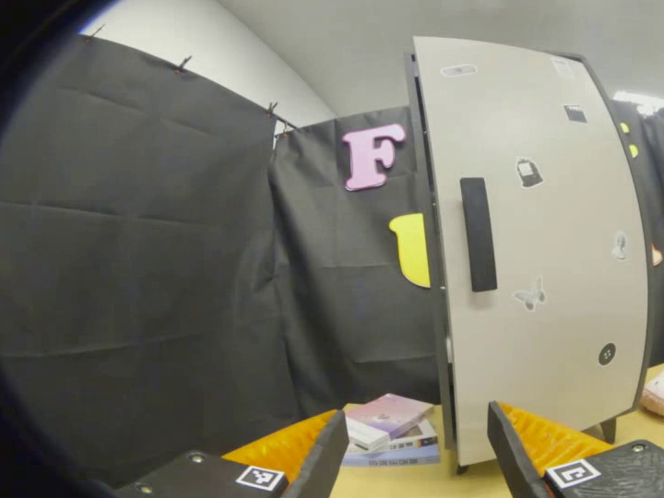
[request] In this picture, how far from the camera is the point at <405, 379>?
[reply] 92.4 centimetres
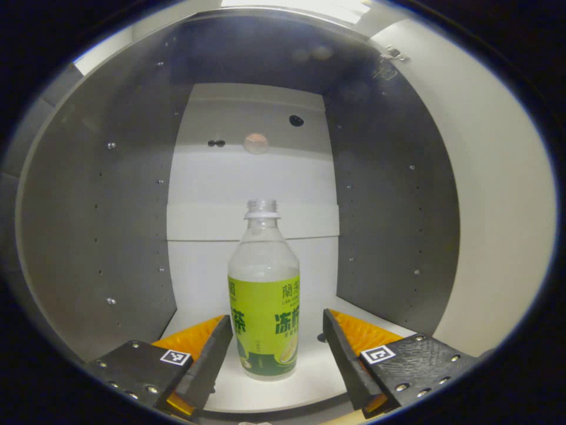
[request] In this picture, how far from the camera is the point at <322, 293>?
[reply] 36.9 centimetres
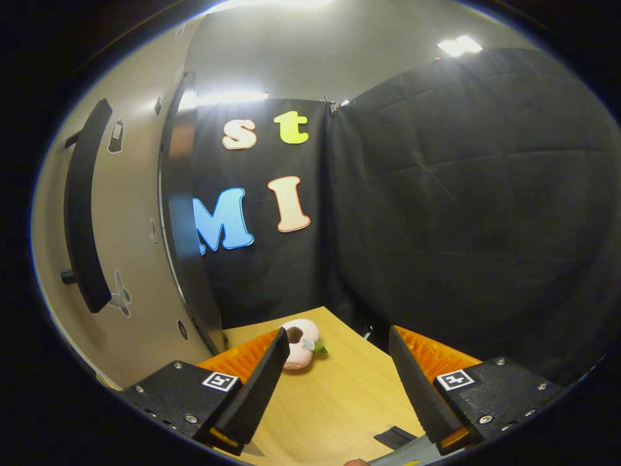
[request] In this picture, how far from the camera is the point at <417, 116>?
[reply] 59.0 centimetres
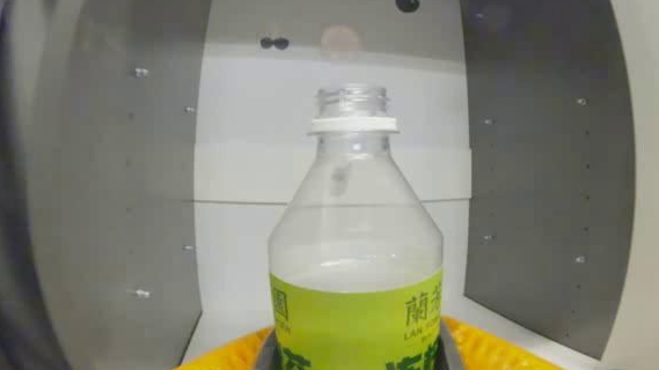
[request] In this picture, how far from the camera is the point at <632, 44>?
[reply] 18.7 centimetres
